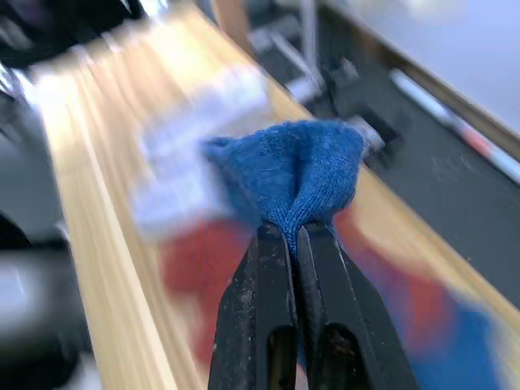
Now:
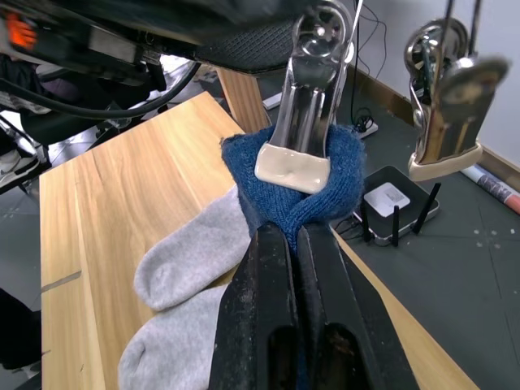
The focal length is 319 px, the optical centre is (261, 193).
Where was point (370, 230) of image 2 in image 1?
hidden
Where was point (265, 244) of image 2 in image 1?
on the gripper
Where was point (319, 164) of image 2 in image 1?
moved
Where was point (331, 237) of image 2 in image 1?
on the gripper
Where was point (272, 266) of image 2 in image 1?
on the gripper
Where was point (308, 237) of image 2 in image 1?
on the gripper
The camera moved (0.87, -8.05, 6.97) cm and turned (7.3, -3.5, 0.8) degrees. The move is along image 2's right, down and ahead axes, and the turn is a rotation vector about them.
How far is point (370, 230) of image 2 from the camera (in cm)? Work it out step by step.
Same point in image 1: hidden, so can't triangulate
Estimated depth ≈ 97.7 cm
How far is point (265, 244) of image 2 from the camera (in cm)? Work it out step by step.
Same point in image 1: it moves with the camera, so can't triangulate
Estimated depth ≈ 8.0 cm
